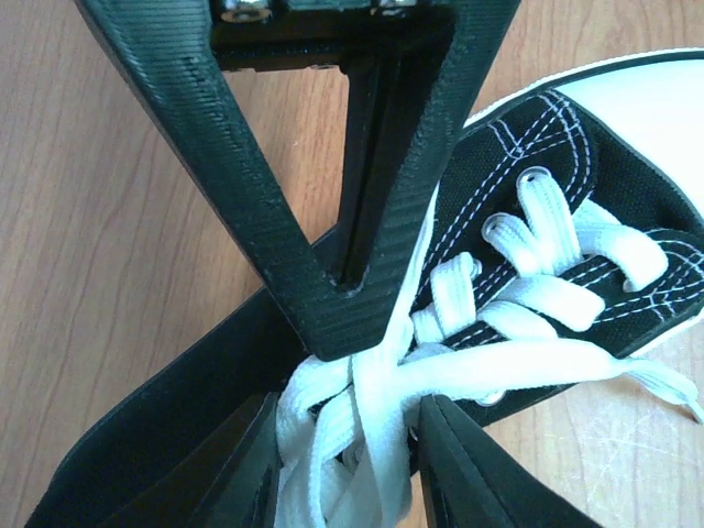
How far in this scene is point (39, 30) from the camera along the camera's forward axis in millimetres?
198

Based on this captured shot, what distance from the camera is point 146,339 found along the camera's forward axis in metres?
0.162

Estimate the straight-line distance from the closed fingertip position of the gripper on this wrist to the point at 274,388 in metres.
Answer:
0.034

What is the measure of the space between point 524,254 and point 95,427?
0.429ft

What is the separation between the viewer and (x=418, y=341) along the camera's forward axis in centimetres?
10.7

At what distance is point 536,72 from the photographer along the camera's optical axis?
170 millimetres

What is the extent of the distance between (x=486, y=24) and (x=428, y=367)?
0.213 ft

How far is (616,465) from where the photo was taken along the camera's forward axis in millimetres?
137

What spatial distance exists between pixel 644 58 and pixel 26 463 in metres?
0.250

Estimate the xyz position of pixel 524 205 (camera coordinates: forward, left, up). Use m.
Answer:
(0.117, -0.048, 0.017)

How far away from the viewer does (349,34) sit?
0.078 metres

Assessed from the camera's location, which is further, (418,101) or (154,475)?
(154,475)

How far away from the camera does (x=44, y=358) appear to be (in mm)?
164

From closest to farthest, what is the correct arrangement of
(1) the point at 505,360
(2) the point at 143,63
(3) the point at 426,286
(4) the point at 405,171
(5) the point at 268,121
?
(2) the point at 143,63, (4) the point at 405,171, (1) the point at 505,360, (3) the point at 426,286, (5) the point at 268,121

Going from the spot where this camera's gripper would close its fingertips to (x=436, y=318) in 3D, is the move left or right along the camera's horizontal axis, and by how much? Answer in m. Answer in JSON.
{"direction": "right", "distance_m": 0.022}

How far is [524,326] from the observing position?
0.334 ft

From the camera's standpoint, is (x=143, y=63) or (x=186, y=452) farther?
(x=186, y=452)

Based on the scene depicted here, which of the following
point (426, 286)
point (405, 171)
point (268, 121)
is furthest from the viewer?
point (268, 121)

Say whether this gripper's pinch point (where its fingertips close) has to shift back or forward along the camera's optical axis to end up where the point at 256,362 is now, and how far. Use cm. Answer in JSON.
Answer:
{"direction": "forward", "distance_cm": 3.0}

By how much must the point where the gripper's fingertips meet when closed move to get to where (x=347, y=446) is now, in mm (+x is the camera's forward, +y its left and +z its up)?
(-4, 1, -4)

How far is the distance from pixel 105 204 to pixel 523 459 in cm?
18.5

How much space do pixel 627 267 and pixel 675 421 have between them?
0.238 ft

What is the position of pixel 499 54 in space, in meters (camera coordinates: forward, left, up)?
(0.173, -0.062, 0.086)

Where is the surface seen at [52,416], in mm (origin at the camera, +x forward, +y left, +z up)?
(159, 111, -56)

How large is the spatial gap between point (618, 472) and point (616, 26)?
16.7cm

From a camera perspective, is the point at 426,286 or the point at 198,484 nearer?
the point at 198,484

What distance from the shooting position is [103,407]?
158 millimetres
